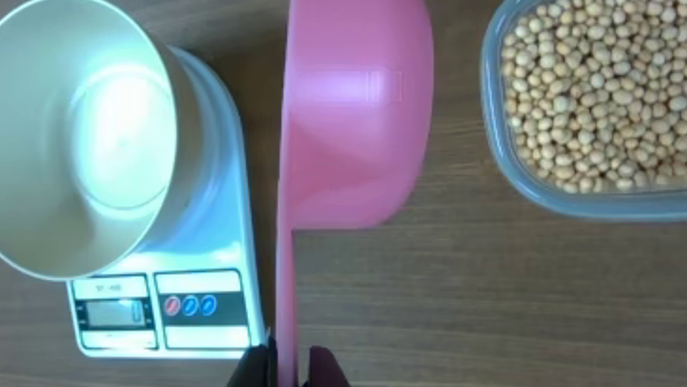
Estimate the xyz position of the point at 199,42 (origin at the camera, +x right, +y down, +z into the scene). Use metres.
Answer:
(-0.103, -0.108, 0.422)

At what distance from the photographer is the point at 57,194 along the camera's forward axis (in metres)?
0.406

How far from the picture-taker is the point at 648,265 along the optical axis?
0.345 metres

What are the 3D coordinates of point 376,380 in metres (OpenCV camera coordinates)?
(0.019, 0.117, 0.393)

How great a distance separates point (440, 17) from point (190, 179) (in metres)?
0.180

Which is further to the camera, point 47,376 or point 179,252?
point 47,376

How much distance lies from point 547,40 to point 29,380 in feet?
1.492

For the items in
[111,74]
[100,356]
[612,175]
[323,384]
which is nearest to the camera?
[323,384]

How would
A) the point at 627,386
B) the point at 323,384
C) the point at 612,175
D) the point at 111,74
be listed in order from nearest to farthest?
the point at 323,384 < the point at 612,175 < the point at 627,386 < the point at 111,74

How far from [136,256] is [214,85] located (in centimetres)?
13.1

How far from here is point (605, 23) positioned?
0.298 meters

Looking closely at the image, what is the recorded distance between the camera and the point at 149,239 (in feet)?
1.095

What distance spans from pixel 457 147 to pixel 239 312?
0.572 feet

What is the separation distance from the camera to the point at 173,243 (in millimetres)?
407

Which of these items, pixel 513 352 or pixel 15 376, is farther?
pixel 15 376

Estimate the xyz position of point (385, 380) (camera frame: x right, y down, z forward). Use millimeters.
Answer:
(25, 116, 392)

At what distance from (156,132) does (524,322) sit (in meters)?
0.254

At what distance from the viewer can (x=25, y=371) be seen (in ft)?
1.575

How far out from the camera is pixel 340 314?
1.307 feet

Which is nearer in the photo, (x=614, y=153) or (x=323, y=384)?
(x=323, y=384)

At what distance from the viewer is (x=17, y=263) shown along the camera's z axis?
350mm

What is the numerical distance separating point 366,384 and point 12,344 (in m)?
0.299

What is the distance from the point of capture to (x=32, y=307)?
1.560 feet
